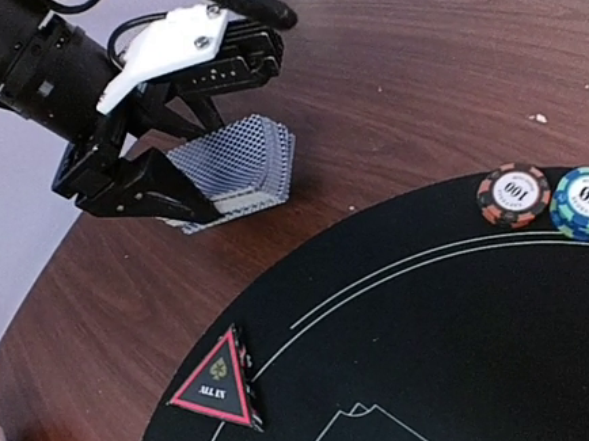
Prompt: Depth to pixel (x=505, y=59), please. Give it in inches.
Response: 12.3

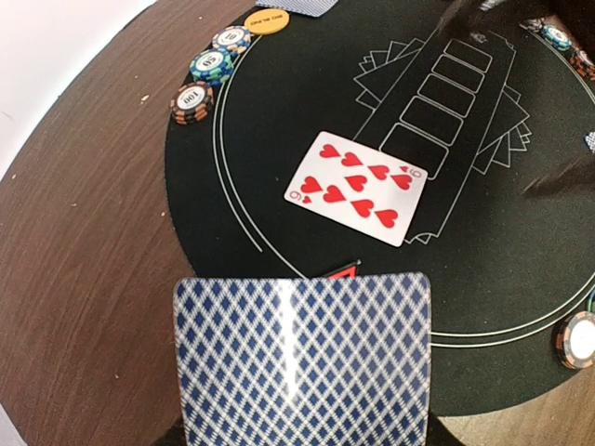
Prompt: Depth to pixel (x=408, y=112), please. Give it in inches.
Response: 9.0

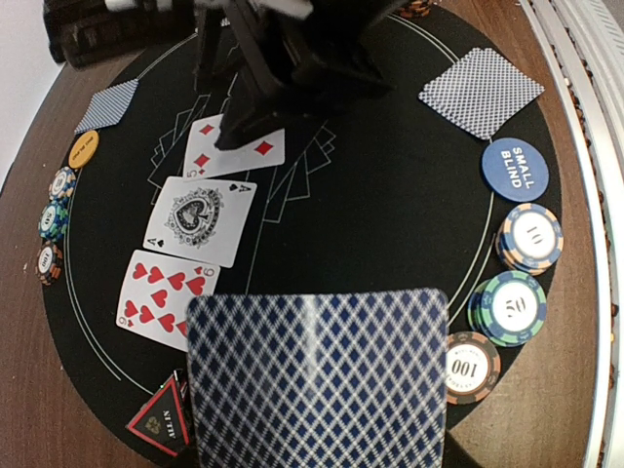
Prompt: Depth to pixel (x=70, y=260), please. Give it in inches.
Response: 9.8

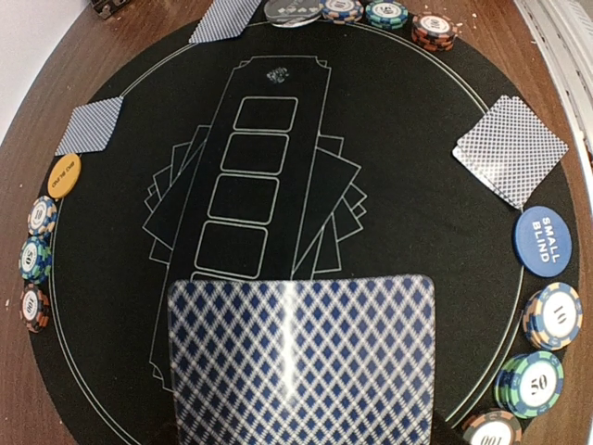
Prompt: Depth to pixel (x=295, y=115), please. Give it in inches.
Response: 8.7

